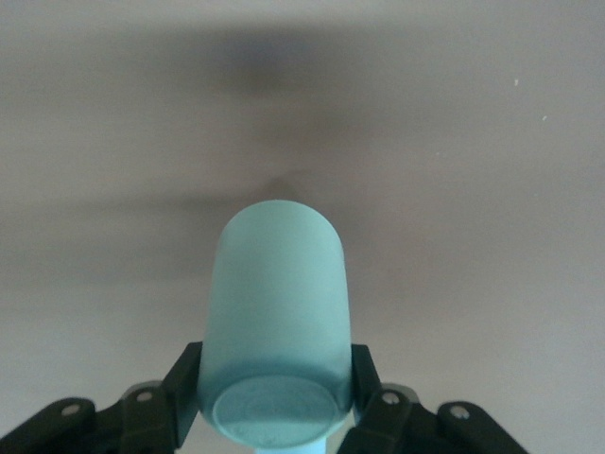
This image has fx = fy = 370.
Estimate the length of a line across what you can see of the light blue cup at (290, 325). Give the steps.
Actual size ≈ 5.6 cm
Opposite edges: (207, 325), (349, 325)
Size in the image = 349 - 207 = 142 px
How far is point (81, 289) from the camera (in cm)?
27.7
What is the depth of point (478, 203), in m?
0.253
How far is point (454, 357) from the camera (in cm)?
34.1
